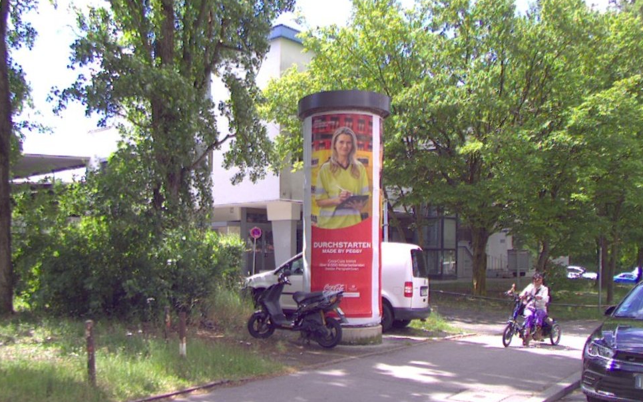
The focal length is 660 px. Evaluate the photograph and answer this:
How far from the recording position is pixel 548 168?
780 inches

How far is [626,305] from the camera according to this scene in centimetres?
823

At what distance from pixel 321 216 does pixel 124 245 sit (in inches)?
148

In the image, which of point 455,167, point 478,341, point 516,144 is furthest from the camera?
point 455,167

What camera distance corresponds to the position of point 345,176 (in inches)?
446

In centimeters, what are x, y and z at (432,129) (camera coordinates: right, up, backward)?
(353, 218, -2232)

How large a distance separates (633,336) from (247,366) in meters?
4.14

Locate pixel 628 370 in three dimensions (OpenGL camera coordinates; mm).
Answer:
(3090, -1669, -7021)

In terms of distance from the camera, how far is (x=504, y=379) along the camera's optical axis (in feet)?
27.1

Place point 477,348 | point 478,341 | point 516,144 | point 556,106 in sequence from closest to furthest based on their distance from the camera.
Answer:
point 477,348 < point 478,341 < point 516,144 < point 556,106

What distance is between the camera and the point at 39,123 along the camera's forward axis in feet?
44.3

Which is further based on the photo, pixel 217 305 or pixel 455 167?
pixel 455 167

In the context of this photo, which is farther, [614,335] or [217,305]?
[217,305]

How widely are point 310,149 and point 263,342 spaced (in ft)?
11.1

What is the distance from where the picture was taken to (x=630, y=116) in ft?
65.4

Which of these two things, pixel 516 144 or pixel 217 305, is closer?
pixel 217 305

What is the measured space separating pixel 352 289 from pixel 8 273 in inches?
274

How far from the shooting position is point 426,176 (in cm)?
2432

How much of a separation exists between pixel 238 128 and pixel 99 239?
12.8ft

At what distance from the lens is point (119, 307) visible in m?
12.1

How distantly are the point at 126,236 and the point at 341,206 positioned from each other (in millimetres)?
3903

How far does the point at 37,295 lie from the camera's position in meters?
11.3

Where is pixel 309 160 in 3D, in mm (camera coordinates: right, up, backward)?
(-227, 665, -11661)
